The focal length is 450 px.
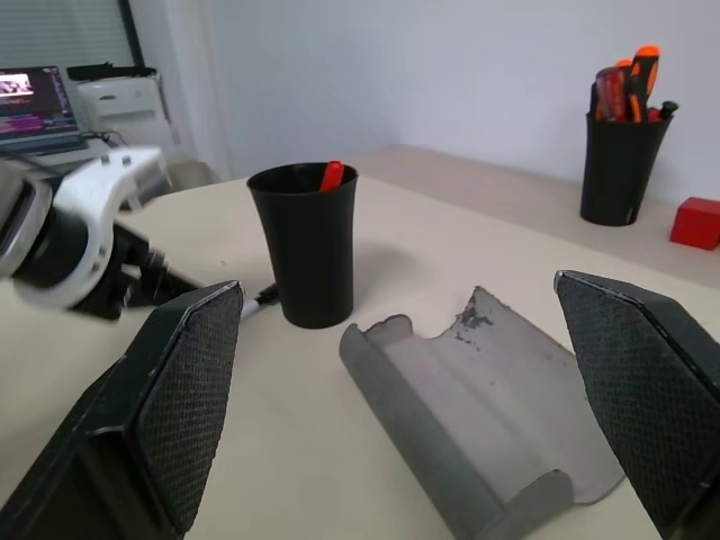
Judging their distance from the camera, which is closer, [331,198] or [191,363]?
[191,363]

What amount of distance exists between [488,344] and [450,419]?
2.92 inches

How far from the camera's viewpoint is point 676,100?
0.485 metres

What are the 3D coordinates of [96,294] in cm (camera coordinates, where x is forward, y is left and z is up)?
(25.8, 15.1, -1.5)

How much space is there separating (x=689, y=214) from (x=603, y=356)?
453mm

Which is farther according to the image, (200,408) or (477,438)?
(477,438)

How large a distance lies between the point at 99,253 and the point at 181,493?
8.45 inches

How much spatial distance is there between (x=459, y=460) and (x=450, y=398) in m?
0.061

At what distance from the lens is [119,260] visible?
26.9 cm

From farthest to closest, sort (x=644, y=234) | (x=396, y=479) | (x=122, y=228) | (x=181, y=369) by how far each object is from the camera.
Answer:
(x=644, y=234), (x=122, y=228), (x=396, y=479), (x=181, y=369)

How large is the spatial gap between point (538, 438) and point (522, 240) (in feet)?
0.876

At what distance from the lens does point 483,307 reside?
318 mm

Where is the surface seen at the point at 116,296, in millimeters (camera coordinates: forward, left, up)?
(274, 148, -17)

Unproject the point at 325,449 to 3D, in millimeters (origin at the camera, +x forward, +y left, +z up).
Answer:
(233, 15, -95)

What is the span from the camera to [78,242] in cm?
23.7

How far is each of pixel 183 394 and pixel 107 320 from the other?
0.798ft

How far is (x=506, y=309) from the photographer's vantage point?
0.998 feet

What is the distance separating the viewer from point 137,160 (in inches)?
10.72

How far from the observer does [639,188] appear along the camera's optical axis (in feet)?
1.526

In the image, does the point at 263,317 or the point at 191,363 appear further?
the point at 263,317

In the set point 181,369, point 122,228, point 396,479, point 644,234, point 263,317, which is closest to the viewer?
point 181,369

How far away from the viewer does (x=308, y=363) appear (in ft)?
0.977

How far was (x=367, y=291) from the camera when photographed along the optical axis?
1.251ft
